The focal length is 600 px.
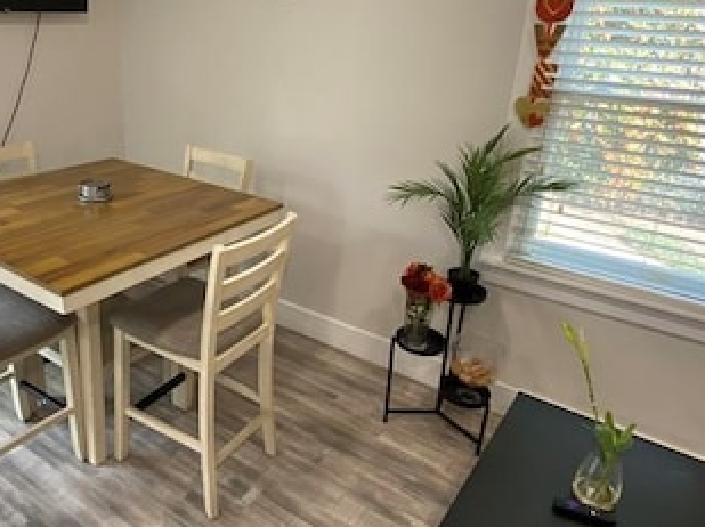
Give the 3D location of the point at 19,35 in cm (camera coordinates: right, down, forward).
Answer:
(-161, -110, 258)

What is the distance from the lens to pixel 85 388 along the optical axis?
1.94 meters

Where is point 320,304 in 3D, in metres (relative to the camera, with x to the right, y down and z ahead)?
(-0.19, 0.20, 3.03)

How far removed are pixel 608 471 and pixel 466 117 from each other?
53.0 inches

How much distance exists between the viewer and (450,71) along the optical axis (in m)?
2.36

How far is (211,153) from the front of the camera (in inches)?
102

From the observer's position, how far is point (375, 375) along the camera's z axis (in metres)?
2.85

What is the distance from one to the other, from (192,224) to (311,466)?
0.99m

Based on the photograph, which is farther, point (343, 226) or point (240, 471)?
point (343, 226)

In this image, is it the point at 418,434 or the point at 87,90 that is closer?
the point at 418,434

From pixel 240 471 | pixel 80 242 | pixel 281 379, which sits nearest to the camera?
pixel 80 242

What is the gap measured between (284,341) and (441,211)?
1061 mm

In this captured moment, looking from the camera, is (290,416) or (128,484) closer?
(128,484)

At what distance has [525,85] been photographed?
2233mm

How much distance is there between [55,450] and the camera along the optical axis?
2099 millimetres

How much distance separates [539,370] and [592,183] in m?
0.78

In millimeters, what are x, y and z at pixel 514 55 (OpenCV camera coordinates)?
(557, -756, 2235)

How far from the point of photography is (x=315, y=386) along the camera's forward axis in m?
2.70

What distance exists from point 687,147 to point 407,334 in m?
1.13

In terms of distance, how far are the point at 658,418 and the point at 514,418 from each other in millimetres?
792

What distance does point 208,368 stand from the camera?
71.1 inches

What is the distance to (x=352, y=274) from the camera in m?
2.88

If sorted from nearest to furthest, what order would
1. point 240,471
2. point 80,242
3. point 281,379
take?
1. point 80,242
2. point 240,471
3. point 281,379
